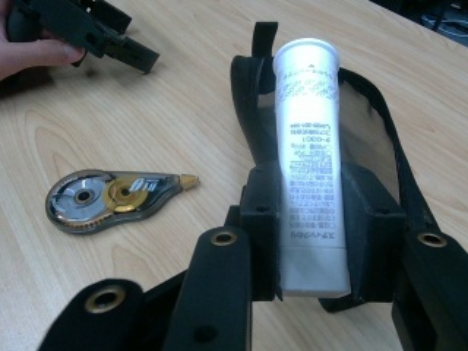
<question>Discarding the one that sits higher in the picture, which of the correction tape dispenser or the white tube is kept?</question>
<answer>the correction tape dispenser</answer>
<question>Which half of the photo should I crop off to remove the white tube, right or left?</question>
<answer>right</answer>
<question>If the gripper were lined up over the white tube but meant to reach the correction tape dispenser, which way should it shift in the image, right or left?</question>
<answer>left</answer>
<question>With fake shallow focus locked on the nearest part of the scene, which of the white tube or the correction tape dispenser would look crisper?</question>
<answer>the white tube</answer>
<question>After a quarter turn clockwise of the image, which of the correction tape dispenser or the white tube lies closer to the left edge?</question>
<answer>the correction tape dispenser</answer>
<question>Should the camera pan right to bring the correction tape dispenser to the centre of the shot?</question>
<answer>no</answer>
